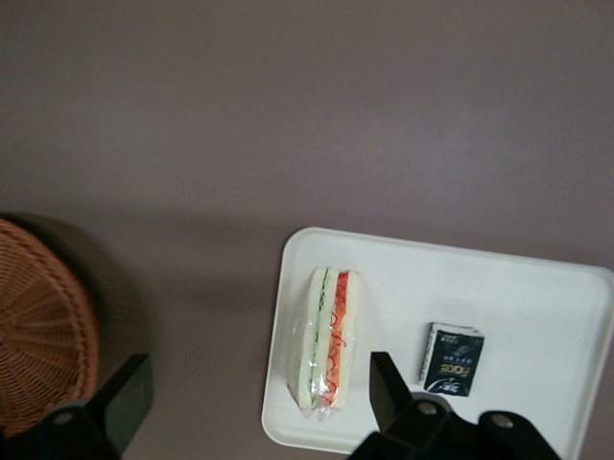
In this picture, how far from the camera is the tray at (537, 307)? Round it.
17 inches
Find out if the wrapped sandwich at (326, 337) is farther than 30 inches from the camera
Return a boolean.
False
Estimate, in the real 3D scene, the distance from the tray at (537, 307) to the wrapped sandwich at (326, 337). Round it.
10 inches
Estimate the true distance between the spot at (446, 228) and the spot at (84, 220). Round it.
16 inches
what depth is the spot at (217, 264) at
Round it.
17 inches
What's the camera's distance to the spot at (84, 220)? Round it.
17 inches
